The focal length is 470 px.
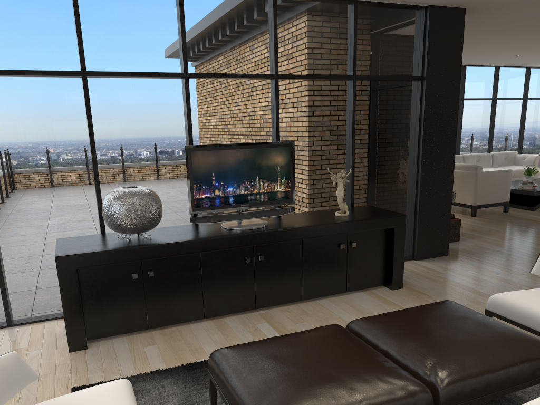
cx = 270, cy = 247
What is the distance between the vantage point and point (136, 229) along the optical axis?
11.7ft

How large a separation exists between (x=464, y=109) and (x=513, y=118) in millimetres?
1557

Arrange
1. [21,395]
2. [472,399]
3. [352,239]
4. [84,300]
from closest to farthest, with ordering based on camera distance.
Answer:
[472,399] → [21,395] → [84,300] → [352,239]

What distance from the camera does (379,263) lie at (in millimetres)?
4506

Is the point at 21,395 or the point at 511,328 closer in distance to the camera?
the point at 511,328

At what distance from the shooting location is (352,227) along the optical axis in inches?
164

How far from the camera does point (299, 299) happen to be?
4.23 metres

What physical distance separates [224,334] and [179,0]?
109 inches

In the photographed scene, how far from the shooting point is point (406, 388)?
205cm

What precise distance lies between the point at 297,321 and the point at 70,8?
3.07 meters

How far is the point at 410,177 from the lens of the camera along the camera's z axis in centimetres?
528

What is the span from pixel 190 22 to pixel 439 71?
2697mm

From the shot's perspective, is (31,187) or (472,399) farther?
(31,187)

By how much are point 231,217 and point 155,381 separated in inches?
62.1

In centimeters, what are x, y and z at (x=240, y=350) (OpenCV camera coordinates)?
(-15, 53, 239)

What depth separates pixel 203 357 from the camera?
3.32 m

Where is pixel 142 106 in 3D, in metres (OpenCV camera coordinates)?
(-1.10, -1.21, 4.00)

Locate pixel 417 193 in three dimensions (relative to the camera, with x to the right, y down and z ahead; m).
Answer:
(1.68, -0.61, 5.29)

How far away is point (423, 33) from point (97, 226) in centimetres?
382

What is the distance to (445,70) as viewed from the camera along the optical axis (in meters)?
5.03

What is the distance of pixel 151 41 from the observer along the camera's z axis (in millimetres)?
3917

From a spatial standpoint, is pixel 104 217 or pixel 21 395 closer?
pixel 21 395

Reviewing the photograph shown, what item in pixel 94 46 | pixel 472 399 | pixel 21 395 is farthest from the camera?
pixel 94 46
